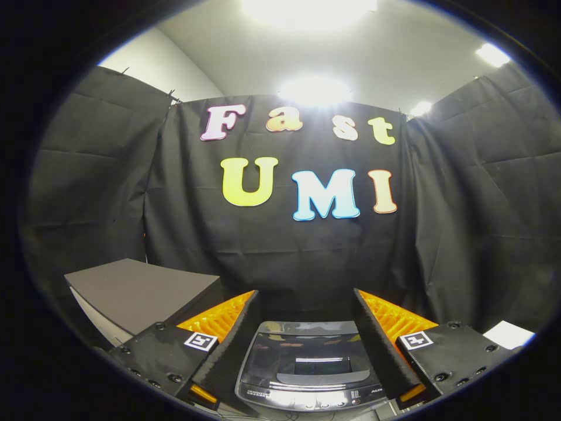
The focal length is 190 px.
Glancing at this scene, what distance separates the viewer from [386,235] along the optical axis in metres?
0.979

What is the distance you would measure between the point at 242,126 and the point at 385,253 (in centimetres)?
126.5

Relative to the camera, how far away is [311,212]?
3.319 ft

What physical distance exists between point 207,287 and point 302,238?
2.231ft

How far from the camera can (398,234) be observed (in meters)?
0.965

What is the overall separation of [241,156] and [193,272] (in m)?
0.822

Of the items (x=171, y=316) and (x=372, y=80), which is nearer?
(x=171, y=316)

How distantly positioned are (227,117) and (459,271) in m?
1.689

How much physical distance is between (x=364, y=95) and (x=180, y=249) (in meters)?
3.144

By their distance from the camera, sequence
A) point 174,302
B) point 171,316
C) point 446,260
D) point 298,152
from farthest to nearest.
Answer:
point 298,152, point 446,260, point 174,302, point 171,316

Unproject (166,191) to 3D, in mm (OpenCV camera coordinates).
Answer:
(-676, -133, 978)

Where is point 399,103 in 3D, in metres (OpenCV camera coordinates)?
(1.783, -2.015, 2.152)

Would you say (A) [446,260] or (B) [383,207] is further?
(B) [383,207]

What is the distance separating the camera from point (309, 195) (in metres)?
1.024

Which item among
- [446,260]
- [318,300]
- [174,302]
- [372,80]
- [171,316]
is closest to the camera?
[171,316]

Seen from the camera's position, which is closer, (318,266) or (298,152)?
(318,266)

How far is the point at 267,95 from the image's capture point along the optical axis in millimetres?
1174

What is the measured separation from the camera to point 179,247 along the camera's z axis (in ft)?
3.232

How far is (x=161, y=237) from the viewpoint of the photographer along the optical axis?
94.8 centimetres

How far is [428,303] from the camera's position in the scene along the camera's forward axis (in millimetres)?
650

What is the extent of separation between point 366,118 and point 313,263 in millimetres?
1188

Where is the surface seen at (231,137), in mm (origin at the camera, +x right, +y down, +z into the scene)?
(-321, -522, 1105)

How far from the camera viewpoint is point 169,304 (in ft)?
0.850
